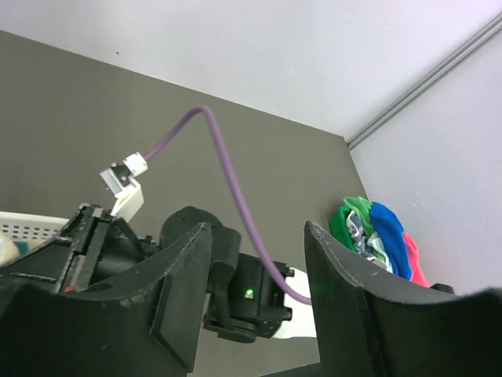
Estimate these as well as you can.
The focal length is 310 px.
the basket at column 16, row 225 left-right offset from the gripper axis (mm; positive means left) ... 328
